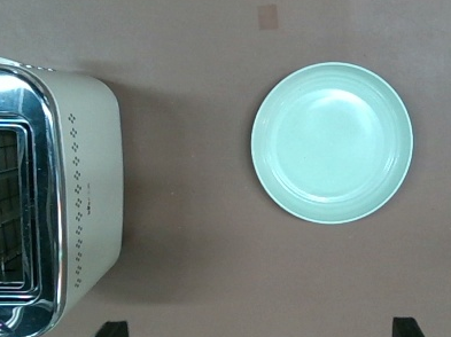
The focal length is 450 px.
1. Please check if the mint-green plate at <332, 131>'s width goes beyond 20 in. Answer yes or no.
no
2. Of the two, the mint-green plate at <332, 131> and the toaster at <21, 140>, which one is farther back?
mint-green plate
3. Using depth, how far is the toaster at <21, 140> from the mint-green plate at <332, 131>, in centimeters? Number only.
33.6
